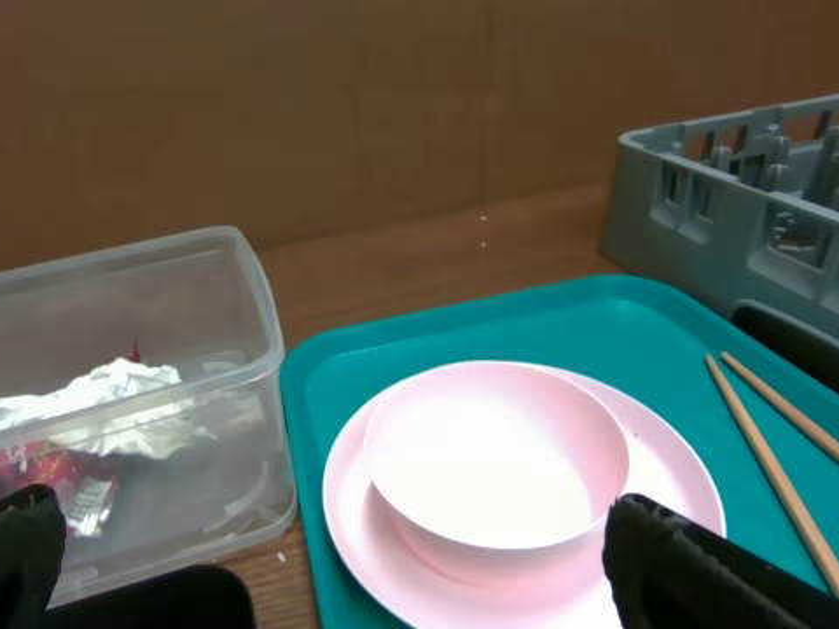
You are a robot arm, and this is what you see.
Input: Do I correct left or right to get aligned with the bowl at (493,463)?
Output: To center on the bowl at (493,463), the arm must translate right.
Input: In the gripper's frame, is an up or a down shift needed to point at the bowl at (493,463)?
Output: To aim directly at the bowl at (493,463), the end effector must shift, in its own frame, down.
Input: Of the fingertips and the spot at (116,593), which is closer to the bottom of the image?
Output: The spot at (116,593) is closer to the bottom edge than the fingertips.
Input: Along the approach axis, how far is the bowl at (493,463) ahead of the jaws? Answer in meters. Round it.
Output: The fingertips would come level with the bowl at (493,463) after a forward move of 0.17 m.
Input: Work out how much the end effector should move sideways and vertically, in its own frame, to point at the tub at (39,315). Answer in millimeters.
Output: The sideways and vertical offset from the gripper's axis to the tub at (39,315) is 198 mm to the left and 93 mm down.
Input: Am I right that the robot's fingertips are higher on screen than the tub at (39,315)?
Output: No.
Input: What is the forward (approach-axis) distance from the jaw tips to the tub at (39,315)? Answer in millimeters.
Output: The axial distance from the jaws to the tub at (39,315) is 266 mm.
